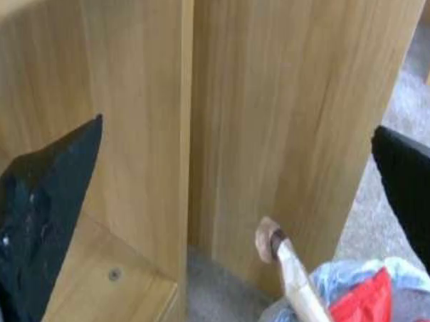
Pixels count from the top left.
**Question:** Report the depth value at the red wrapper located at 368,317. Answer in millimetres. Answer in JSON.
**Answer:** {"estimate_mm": 234}

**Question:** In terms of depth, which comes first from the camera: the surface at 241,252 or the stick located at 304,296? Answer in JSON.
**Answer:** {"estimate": "stick located at 304,296"}

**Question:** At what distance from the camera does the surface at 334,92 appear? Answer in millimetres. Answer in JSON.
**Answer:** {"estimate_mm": 325}

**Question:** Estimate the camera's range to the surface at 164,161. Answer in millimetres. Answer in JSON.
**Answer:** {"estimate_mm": 344}

